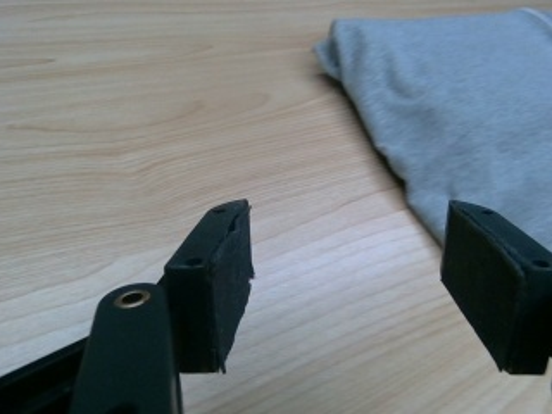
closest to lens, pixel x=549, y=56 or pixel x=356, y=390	Pixel x=356, y=390.
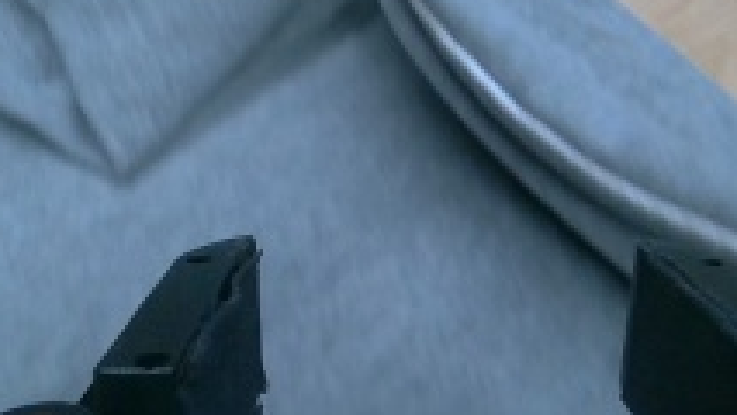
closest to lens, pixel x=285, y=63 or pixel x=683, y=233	Pixel x=683, y=233.
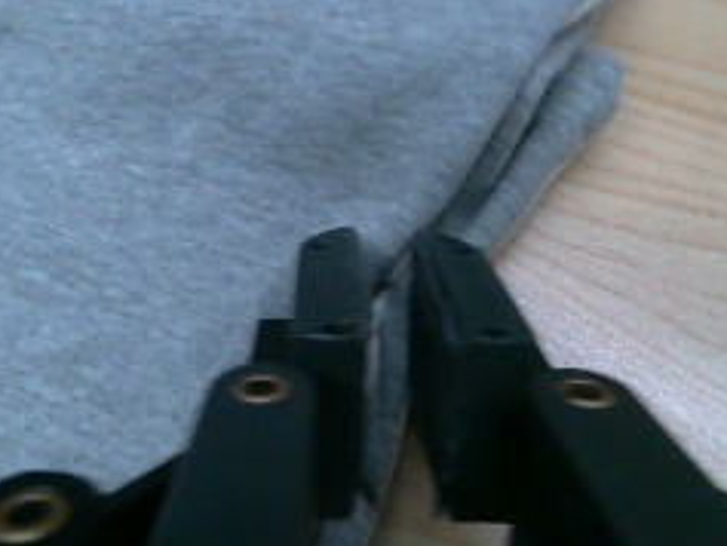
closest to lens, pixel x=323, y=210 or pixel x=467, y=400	Pixel x=467, y=400.
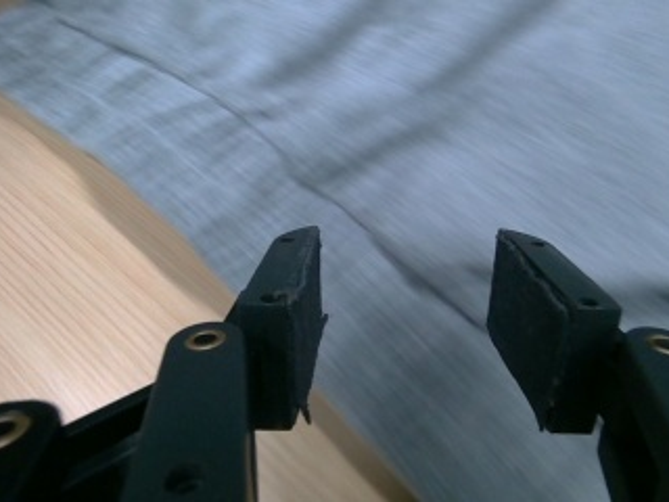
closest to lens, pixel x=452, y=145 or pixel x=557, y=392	Pixel x=557, y=392.
